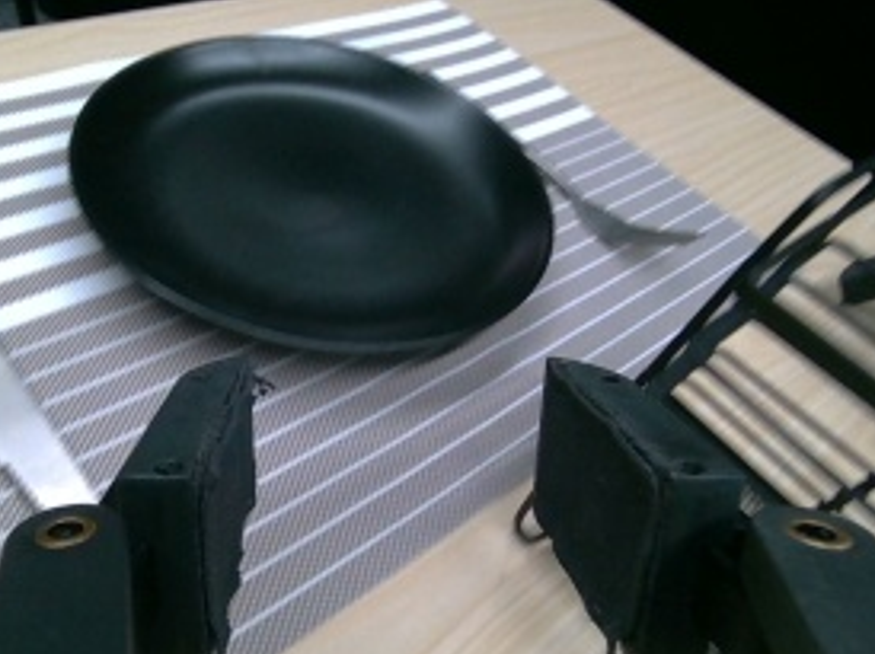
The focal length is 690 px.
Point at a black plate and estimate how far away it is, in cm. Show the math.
Position in the image: (311, 196)
Opposite edges: (75, 136), (546, 254)
Span in pixels = sqrt((546 - 75)**2 + (254 - 136)**2) = 486 px
Actual span ~ 20.2 cm
Distance from the camera = focal length * actual span / span in pixels = 690 * 20.2 / 486 = 28.7 cm
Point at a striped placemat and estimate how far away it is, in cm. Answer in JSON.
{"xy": [394, 435], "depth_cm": 25.3}
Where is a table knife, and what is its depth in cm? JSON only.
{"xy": [11, 422], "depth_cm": 22.7}
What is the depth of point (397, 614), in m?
0.215
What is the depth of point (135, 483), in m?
0.073
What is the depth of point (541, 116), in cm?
40.9
